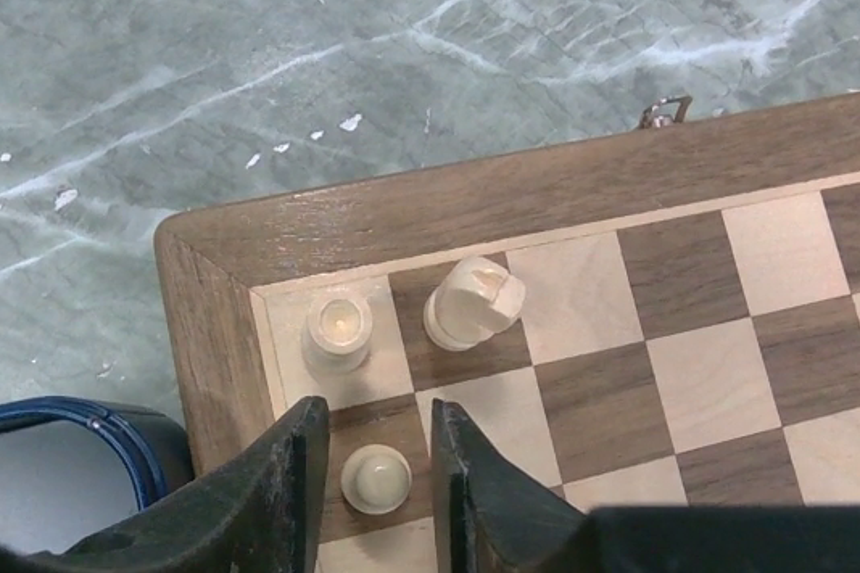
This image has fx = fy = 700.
Is the chessboard at <788, 338> sitting left or right of the fingertips?
(A) right (B) left
-> A
How much approach distance remains between the fingertips and the chessboard at <788, 338>?
(A) 3.6cm (B) 12.5cm (C) 6.7cm
-> A
